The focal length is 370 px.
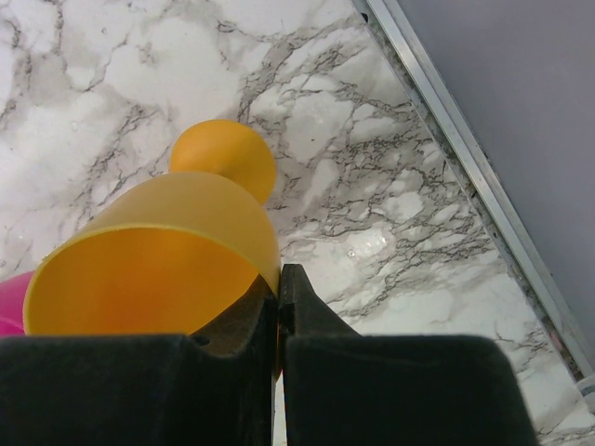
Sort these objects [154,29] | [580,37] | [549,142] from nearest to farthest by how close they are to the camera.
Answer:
[580,37]
[549,142]
[154,29]

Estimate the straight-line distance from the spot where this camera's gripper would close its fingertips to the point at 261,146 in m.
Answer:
0.12

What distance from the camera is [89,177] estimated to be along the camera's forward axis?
11.22 inches

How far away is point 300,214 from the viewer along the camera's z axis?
293 millimetres

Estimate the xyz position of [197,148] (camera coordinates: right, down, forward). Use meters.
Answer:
(-0.067, -0.050, 0.241)

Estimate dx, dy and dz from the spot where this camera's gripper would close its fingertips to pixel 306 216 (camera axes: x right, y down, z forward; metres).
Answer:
(0.012, -0.025, 0.144)

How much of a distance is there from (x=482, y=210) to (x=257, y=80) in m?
0.21

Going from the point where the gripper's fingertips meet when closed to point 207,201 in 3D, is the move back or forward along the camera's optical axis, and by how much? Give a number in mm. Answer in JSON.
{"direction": "back", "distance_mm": 26}

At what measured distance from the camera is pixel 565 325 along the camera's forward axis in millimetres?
315

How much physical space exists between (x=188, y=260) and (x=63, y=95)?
0.20 meters

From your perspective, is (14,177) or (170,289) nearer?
(170,289)

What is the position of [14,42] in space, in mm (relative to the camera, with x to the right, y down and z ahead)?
(-207, -133, 264)

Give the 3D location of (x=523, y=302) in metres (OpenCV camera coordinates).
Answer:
(0.193, 0.067, 0.311)

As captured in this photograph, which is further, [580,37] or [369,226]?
[369,226]

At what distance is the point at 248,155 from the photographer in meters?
0.24

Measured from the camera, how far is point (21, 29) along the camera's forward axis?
262 millimetres

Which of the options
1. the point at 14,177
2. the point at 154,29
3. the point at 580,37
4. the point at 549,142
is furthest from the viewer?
the point at 14,177

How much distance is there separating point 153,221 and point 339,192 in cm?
20.4

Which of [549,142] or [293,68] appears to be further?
[293,68]

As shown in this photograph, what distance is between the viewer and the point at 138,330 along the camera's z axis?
0.463 ft

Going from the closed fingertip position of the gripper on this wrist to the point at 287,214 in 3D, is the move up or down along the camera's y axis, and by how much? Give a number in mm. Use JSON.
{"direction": "up", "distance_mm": 27}

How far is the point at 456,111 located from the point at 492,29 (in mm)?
78

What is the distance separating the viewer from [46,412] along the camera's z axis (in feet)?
0.10

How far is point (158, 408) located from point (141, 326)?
0.413 ft

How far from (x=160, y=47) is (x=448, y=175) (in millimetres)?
238

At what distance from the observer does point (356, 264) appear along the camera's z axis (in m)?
0.30

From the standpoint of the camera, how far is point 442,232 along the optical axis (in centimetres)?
29.7
